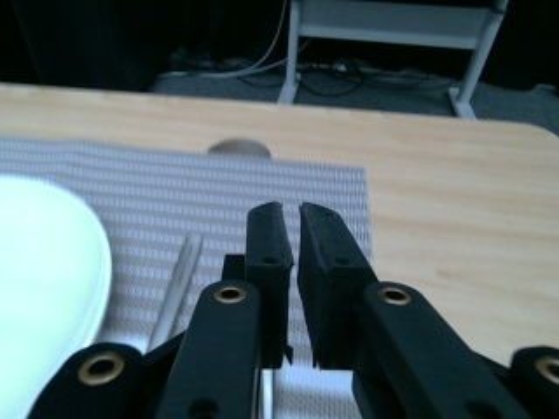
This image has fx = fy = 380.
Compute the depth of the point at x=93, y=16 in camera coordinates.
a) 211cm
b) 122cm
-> b) 122cm
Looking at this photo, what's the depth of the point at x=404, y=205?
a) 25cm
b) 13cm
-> a) 25cm
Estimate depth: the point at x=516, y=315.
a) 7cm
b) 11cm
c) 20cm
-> c) 20cm
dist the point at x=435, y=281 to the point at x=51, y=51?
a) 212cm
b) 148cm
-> b) 148cm
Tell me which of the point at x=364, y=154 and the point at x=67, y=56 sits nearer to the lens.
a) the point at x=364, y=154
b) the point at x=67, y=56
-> a) the point at x=364, y=154
